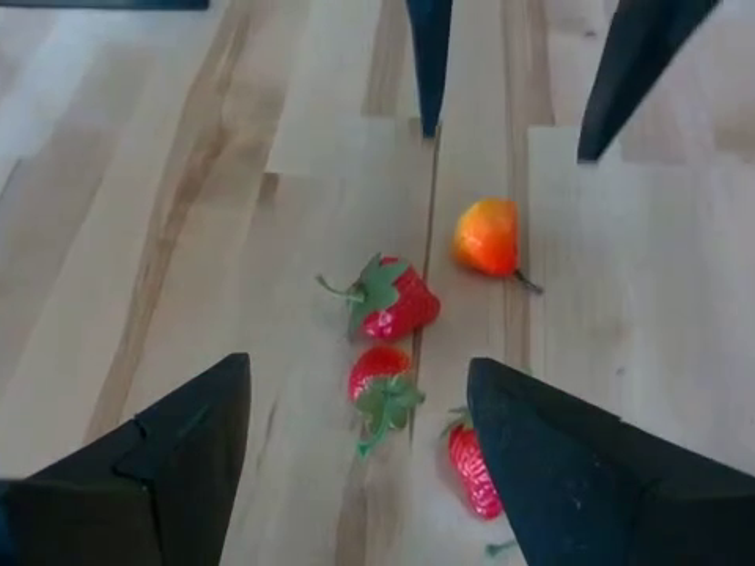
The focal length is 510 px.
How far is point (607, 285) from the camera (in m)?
0.21
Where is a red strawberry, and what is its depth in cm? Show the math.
Position in the image: (392, 299)
Endpoints: (365, 269), (405, 335)
Span in pixels = √((405 - 365)² + (335 - 269)²) = 77 px
Actual span ≈ 3.0 cm
Depth = focal length · actual span / span in pixels = 510 · 3.0 / 77 = 19.9 cm
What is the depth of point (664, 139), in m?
0.25
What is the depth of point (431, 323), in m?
0.21
